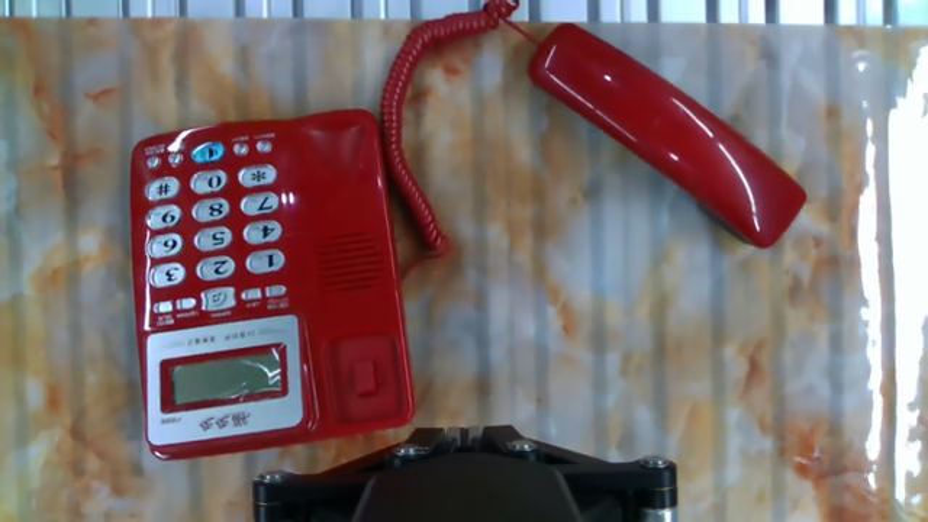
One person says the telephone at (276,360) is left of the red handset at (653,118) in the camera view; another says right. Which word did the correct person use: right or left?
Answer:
left
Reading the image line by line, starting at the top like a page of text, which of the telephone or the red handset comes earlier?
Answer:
the red handset
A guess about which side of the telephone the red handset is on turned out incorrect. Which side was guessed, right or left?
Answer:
left
